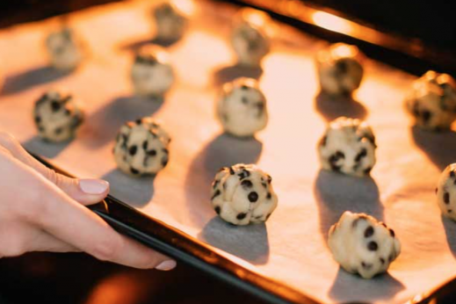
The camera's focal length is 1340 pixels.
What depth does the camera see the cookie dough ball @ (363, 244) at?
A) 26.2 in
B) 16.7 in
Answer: A
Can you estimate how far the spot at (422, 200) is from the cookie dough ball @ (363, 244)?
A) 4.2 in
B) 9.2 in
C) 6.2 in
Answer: A
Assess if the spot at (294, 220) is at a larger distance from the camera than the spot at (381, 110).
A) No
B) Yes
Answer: A
